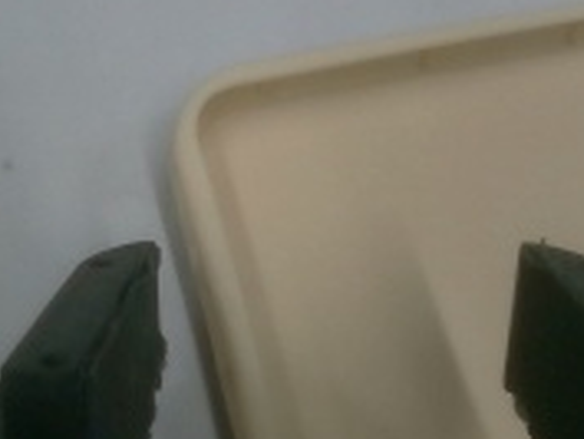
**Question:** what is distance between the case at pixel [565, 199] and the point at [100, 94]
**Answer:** My estimate is 8.5 cm.

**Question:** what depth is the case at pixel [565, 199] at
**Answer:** Depth: 13.2 cm.

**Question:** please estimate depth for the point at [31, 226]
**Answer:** Roughly 11.4 cm from the viewpoint.

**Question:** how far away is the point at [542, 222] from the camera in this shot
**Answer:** I'd estimate 13.0 cm.

